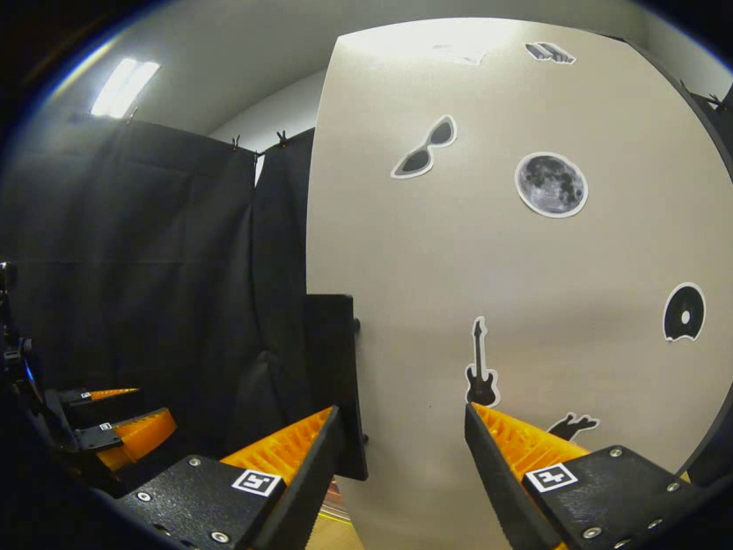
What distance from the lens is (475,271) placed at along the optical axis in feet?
0.475

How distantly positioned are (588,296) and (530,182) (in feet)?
0.258

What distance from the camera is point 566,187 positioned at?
0.121 meters

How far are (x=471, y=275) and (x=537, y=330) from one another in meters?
0.050

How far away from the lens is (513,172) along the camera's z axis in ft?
0.448

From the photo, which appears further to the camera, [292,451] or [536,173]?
[536,173]

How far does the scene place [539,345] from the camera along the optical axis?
0.407ft

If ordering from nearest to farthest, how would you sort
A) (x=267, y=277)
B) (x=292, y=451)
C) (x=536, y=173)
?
(x=292, y=451), (x=536, y=173), (x=267, y=277)

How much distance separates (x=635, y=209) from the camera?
0.326ft

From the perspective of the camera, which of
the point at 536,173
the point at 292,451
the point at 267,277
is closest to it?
the point at 292,451

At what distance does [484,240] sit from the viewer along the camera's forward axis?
0.471ft

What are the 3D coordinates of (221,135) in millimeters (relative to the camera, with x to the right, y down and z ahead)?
(-1352, -1410, 2014)

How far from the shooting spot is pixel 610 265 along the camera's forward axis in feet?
0.354

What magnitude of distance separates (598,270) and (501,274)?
56 mm

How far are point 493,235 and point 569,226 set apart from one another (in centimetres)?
4.5

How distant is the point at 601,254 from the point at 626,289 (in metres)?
0.027

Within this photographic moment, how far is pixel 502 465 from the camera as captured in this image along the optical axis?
71 mm

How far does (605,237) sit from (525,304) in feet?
0.209

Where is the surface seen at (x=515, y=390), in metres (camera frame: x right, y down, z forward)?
(0.080, 0.072, 0.127)

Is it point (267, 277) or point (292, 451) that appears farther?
point (267, 277)

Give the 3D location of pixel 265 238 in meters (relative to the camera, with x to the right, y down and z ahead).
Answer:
(-0.290, -0.116, 0.764)

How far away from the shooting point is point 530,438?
0.275 ft
